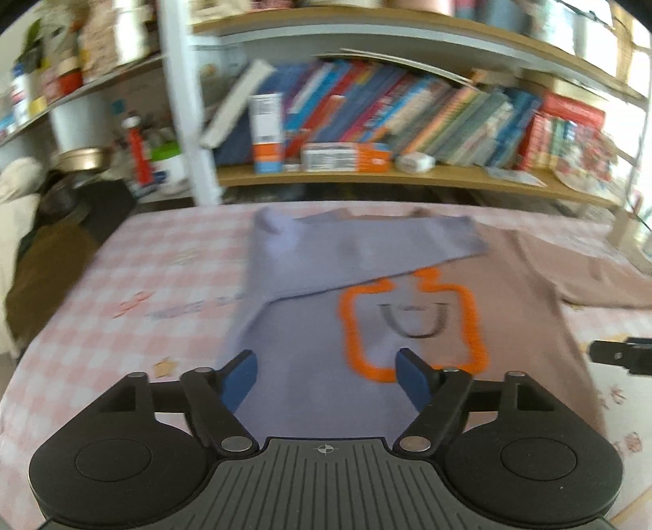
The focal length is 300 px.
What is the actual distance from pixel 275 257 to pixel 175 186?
0.35 m

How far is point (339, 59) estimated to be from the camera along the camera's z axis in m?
0.42

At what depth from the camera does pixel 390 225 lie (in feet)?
1.36

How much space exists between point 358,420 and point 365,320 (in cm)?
10.3

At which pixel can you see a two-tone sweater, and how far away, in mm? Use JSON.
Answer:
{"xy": [310, 367], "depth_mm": 253}

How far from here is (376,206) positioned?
0.48 meters

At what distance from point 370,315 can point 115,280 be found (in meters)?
0.36

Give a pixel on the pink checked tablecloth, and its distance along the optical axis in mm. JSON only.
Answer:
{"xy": [102, 326], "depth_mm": 300}

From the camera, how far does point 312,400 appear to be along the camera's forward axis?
0.23m

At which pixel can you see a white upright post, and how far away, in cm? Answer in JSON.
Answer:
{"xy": [183, 102], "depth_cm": 38.3}

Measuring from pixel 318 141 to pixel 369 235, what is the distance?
9.28 inches

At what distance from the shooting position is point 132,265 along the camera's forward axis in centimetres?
38.9

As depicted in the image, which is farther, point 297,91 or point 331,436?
point 297,91

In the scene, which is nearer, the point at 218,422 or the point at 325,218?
the point at 218,422

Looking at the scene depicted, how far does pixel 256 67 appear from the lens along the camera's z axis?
375 millimetres

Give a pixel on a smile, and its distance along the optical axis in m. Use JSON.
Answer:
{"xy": [412, 322], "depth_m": 0.284}

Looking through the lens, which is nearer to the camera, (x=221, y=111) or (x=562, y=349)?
(x=562, y=349)

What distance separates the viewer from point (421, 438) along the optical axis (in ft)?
0.20

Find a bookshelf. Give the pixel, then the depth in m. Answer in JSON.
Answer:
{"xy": [367, 175], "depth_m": 0.491}

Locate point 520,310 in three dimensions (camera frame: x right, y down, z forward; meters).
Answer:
(0.215, 0.033, 0.289)

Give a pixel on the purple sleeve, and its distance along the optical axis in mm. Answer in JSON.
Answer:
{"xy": [359, 245], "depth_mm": 384}

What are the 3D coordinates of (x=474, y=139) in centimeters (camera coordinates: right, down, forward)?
(28.2, -27.1, 48.8)

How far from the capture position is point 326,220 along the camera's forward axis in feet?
1.41
